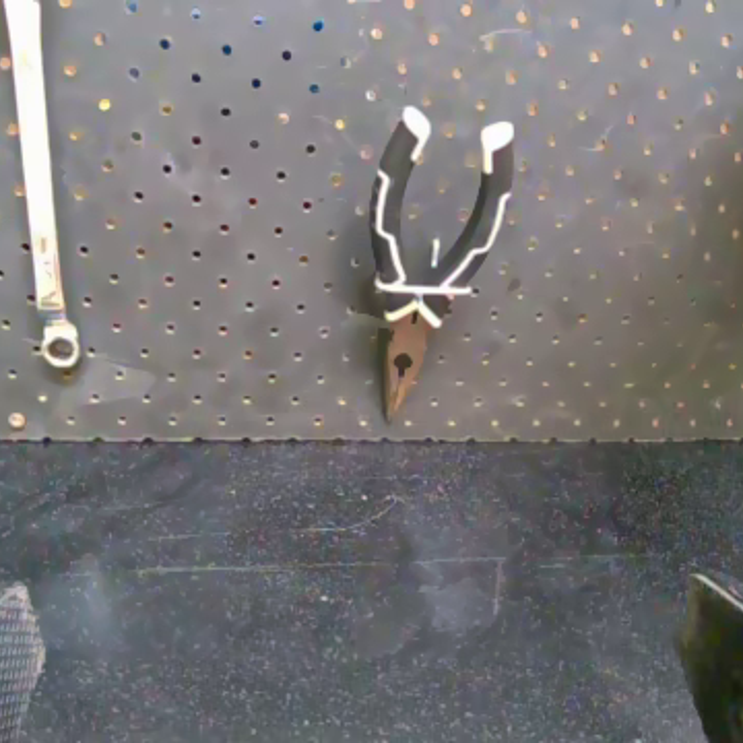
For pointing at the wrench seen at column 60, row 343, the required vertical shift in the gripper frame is down.
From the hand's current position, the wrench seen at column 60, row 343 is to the left.
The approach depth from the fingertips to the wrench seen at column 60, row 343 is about 22.3 centimeters.
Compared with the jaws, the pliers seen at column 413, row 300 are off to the right.
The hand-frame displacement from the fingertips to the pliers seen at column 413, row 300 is 1.8 centimeters to the right, 3.5 centimeters down and 22.7 centimeters forward.
